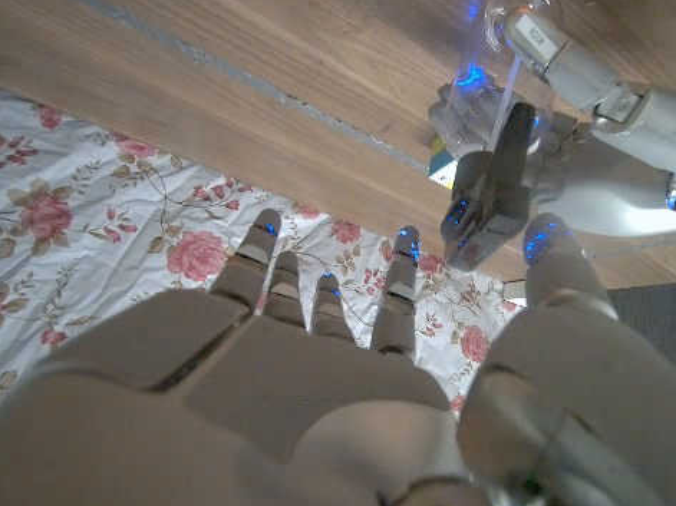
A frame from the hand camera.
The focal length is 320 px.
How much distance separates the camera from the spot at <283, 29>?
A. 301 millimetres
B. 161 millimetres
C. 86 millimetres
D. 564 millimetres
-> A.
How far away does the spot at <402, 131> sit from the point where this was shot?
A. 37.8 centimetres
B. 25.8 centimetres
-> A.
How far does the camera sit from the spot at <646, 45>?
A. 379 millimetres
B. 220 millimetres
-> B.
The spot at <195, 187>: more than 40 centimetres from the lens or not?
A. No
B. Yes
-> B.
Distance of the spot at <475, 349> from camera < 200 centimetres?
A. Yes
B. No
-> A.
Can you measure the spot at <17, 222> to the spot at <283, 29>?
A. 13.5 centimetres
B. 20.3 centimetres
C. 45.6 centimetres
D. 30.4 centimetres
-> C.
